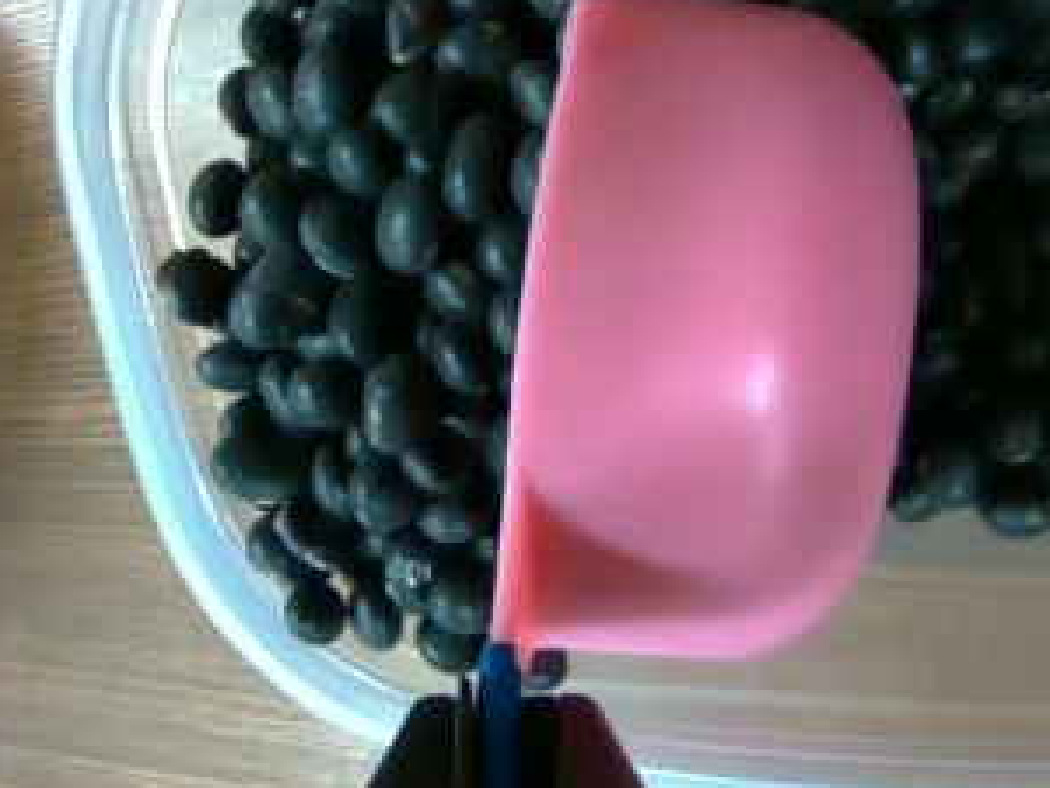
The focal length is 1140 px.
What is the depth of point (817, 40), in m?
0.102
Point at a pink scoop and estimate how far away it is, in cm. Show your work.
Location: (719, 288)
Edges: (679, 656), (751, 5)
Apparent size = √((751 − 679)² + (656 − 5)²) = 655 px
True size ≈ 5.8 cm
Depth = focal length × true size / apparent size = 1140 × 5.8 / 655 = 10.1 cm
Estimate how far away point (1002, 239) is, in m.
0.135
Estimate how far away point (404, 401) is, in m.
0.142
